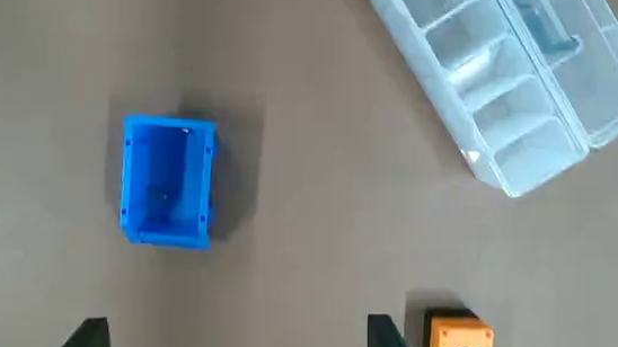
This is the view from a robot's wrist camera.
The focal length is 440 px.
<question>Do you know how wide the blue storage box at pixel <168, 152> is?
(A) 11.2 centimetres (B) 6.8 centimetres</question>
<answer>(A) 11.2 centimetres</answer>
